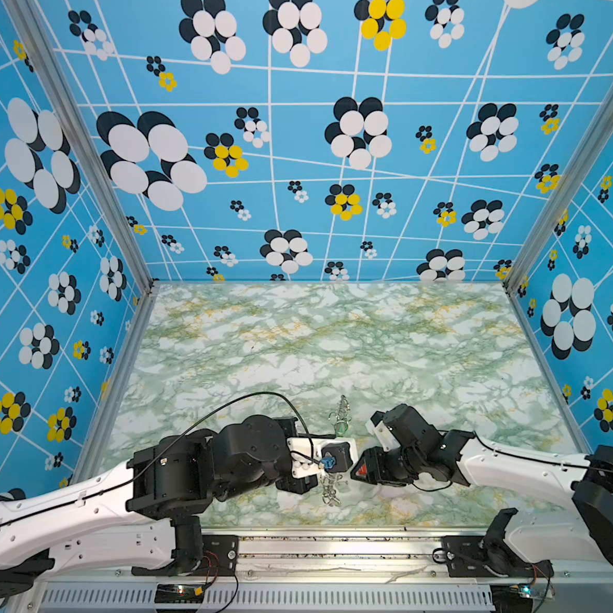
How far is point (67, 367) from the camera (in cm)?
88.3
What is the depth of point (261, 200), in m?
1.044
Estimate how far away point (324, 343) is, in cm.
108.4
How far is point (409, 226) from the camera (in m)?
1.100
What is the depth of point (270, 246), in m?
1.165
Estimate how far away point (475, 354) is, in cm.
104.7
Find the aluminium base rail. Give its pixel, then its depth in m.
(301, 571), 0.737 m
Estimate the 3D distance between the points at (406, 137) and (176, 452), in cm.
84.9
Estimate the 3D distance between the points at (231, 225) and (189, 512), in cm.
82.2
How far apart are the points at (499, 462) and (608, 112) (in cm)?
80.3
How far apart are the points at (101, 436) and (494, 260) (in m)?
1.214
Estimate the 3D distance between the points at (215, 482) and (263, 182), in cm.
78.9
